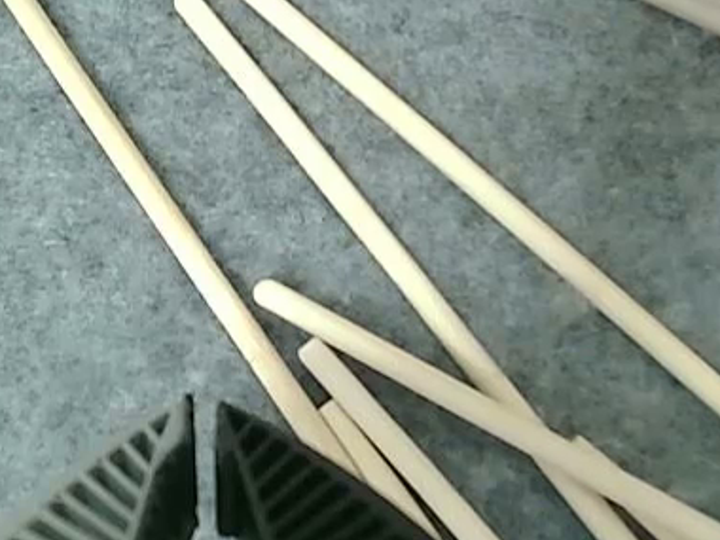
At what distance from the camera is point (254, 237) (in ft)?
0.571

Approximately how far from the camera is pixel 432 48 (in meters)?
0.182

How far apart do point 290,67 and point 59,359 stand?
77mm

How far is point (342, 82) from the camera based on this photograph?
17.8 cm

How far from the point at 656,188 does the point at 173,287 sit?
0.326 feet

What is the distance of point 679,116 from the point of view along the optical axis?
0.181 metres

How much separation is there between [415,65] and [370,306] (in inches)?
2.04

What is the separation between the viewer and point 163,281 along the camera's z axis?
17.2 cm

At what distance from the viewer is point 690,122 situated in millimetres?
180

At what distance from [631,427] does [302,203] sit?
0.255 ft

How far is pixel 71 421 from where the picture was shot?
167 mm

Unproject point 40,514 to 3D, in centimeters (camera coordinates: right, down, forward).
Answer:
(-3.7, 2.8, 9.6)

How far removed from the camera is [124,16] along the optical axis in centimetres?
18.3

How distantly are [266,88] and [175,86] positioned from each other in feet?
0.066

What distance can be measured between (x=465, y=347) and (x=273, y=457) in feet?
0.202

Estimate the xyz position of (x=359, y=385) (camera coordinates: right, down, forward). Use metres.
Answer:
(0.000, 0.022, 0.165)

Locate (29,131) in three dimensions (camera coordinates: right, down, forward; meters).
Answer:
(-0.070, -0.029, 0.177)

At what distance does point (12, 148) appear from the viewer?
0.580 ft
